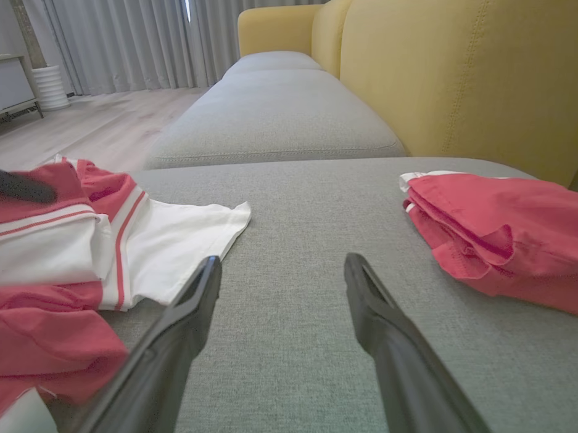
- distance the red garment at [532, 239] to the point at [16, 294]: 28.5 cm
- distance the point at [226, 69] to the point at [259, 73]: 235.1 cm
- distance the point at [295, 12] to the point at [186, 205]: 260.1 cm
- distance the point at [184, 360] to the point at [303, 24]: 277.1 cm
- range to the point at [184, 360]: 7.2 cm
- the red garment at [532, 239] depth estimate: 18.1 cm
